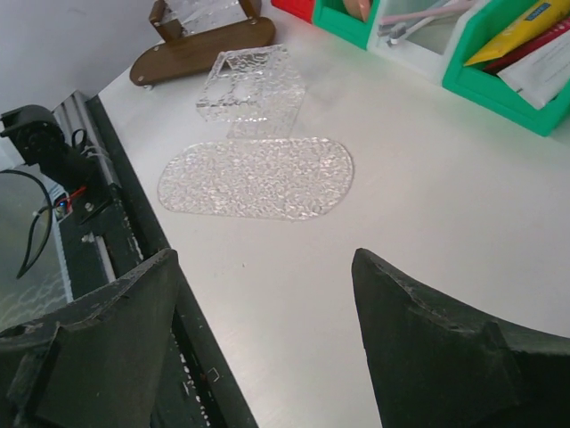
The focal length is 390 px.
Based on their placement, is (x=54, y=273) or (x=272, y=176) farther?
(x=54, y=273)

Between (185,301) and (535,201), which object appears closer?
(535,201)

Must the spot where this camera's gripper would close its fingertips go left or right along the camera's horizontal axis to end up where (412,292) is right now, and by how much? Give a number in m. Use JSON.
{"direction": "right", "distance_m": 0.041}

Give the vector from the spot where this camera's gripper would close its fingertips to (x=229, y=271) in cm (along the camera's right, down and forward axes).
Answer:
(-5.8, 5.0, 29.7)

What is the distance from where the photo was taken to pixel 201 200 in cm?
52.0

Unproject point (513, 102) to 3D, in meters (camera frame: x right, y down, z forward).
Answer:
(0.214, -0.105, 0.367)

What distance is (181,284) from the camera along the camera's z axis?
471 millimetres

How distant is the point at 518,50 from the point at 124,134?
59.9cm

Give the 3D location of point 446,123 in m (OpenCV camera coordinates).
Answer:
(0.178, -0.100, 0.429)

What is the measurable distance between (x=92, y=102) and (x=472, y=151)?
2.449 ft

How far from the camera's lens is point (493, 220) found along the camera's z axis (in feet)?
1.178

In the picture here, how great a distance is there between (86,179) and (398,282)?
632 millimetres

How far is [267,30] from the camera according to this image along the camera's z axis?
2.000 ft

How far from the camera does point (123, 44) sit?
2.713 ft

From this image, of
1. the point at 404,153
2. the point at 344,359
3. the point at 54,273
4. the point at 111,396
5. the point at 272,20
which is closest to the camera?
the point at 111,396

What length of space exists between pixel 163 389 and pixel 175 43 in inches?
23.55

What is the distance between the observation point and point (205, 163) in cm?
55.2

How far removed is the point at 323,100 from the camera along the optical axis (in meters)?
0.520

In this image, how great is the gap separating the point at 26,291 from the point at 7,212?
0.231 metres

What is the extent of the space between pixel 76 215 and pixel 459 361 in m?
0.651

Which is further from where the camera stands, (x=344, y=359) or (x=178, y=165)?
(x=178, y=165)

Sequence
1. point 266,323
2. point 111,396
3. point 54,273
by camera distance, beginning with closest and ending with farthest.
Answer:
1. point 111,396
2. point 266,323
3. point 54,273

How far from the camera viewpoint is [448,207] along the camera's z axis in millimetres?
382

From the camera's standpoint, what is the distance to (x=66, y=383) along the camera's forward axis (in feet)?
0.210

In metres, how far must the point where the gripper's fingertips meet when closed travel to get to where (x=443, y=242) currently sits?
0.268

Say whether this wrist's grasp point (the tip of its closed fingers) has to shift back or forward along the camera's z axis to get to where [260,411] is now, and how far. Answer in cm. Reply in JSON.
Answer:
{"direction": "forward", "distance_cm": 20.7}

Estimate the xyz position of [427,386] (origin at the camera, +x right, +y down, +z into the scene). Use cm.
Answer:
(3.0, 3.7, 8.3)
